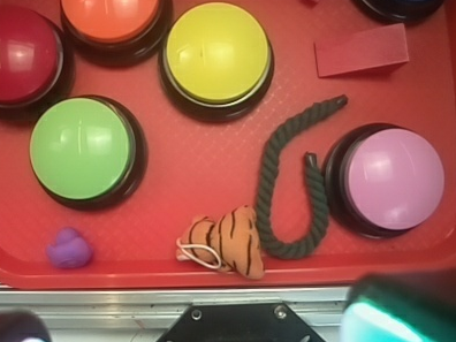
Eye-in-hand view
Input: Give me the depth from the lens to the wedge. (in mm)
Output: 284mm
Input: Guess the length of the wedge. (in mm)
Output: 67mm
